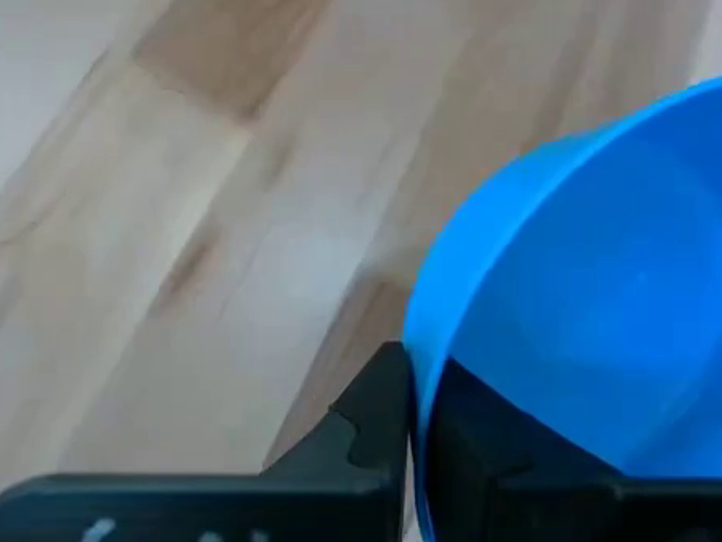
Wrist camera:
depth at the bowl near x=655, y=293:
131 mm
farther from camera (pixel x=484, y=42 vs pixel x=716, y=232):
pixel x=484, y=42
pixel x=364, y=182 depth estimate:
140 mm
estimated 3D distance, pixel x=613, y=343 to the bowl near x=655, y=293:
16 mm
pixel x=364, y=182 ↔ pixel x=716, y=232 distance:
90 mm
